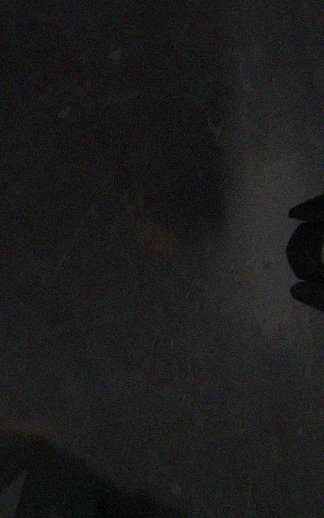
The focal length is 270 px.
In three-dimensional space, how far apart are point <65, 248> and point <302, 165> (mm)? Straight line: 112 millimeters.
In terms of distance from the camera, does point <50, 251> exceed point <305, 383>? no
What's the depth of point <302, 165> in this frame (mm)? Roughly 131 millimeters.
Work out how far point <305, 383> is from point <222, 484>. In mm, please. The distance is about 79 millimeters.
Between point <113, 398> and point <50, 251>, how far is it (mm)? Around 83 millimeters.
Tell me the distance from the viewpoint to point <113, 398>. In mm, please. I'd estimate 142 millimeters.
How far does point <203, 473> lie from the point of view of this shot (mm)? Point <203, 473> sits about 167 millimeters away.
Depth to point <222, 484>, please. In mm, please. Point <222, 484> sits about 171 millimeters away.
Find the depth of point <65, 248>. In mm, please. About 119 millimeters from the camera.
